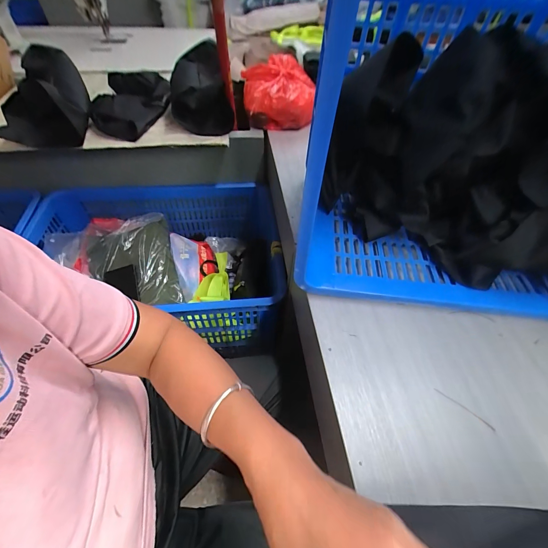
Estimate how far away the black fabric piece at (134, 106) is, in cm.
73.9
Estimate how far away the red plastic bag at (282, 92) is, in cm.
80.6
